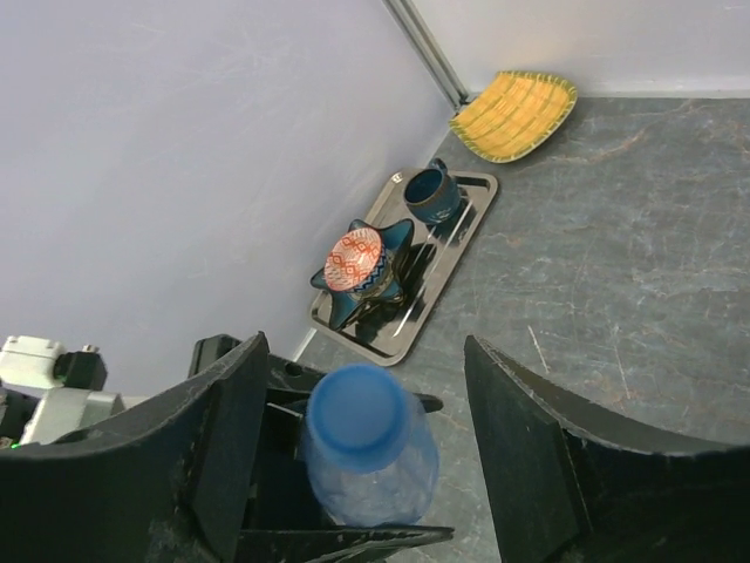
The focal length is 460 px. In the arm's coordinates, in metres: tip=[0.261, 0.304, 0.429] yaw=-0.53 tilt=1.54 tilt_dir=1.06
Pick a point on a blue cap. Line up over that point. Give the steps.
Blue cap: at (356, 415)
Going straight down, the gripper lands at: (634, 533)
Error right in the picture ≈ -0.013 m
Error up in the picture ≈ -0.016 m (measured in the arm's xy plane; from this camera angle, the point appears above the landing spot)
Picture right, in the arm's axes = (cos(yaw), sin(yaw)) = (cos(-0.53), sin(-0.53)) = (0.863, -0.506)
Picture up, in the arm's axes = (-sin(yaw), cos(yaw)) = (0.506, 0.863)
Move = error right * picture right + error up * picture up = -0.013 * (0.863, -0.506) + (-0.016) * (0.506, 0.863) = (-0.019, -0.007) m
Target = tip + move = (0.261, 0.304) + (-0.019, -0.007) = (0.242, 0.297) m
Distance to move = sqrt((-0.019)^2 + (-0.007)^2) = 0.02025 m
Lined up before the move (within 0.02 m)? 0.02025 >= 0.02, so no
